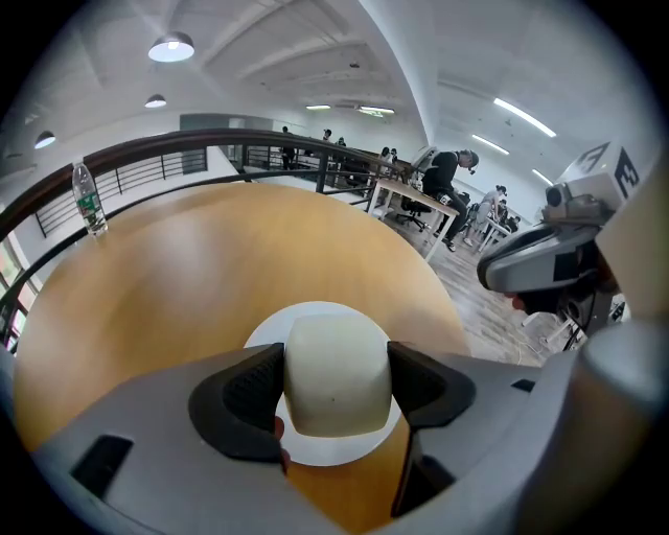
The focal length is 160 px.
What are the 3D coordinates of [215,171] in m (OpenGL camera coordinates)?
(-3.532, 2.807, -3.587)

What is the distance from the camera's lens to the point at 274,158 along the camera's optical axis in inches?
175.67

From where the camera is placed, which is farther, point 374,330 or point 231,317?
point 231,317

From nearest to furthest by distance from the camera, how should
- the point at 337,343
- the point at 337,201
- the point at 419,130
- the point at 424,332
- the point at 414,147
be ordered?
1. the point at 337,343
2. the point at 424,332
3. the point at 337,201
4. the point at 419,130
5. the point at 414,147

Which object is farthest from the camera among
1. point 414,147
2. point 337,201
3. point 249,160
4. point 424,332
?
point 249,160

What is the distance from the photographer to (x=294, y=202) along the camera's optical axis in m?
0.453

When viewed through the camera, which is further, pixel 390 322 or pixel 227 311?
pixel 390 322

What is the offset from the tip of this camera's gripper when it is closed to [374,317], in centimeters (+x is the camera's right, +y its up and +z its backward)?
(4.1, -1.0, -8.0)

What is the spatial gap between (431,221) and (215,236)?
11.926 feet

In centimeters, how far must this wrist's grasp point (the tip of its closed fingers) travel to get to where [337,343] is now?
3.8

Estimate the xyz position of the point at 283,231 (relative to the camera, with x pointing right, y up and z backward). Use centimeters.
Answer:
(-10.4, 7.1, -30.5)

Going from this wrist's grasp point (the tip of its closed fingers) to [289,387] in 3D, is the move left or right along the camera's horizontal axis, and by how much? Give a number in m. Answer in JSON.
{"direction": "left", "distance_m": 0.030}

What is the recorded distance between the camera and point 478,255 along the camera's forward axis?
2.763 metres

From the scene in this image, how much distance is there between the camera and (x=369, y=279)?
24.6 cm

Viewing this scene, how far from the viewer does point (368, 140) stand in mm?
4537

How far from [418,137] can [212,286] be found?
6372 millimetres

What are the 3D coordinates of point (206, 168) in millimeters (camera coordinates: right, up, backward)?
(-4032, 3070, -3641)

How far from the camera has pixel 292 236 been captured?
11.69 inches

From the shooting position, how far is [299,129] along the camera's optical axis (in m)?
4.938

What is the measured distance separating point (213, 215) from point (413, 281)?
17.84 inches

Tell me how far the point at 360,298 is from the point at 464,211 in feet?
6.599

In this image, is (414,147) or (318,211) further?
(414,147)

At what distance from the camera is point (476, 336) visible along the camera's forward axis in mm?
1128

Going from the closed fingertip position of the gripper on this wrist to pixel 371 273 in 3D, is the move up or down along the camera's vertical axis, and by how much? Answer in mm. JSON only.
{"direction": "up", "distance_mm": 42}

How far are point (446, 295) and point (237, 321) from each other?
1.099ft

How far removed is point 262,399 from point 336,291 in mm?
162

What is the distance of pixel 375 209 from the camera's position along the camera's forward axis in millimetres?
2811
